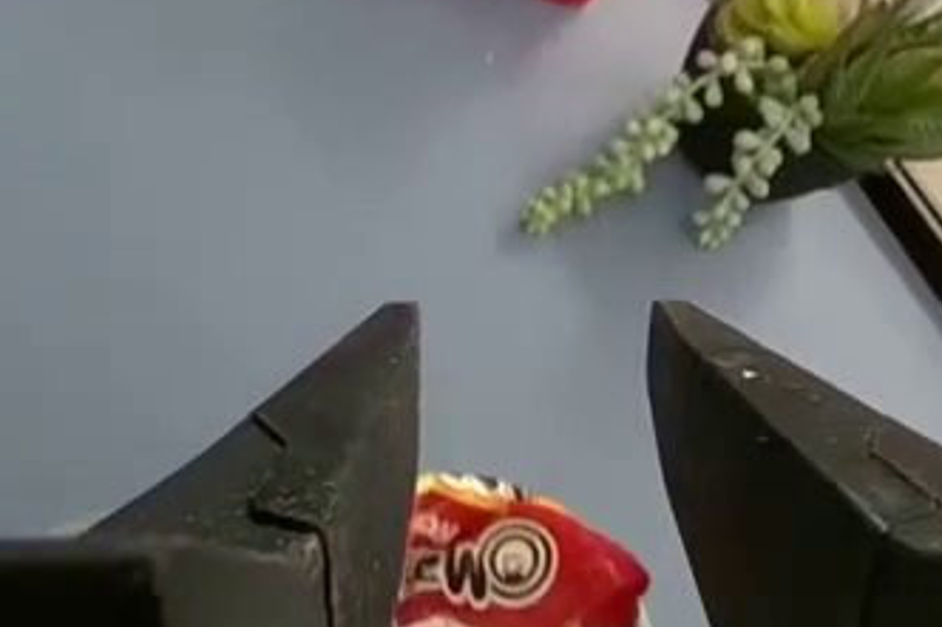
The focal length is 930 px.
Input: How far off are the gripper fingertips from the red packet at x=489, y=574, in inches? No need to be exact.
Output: 3
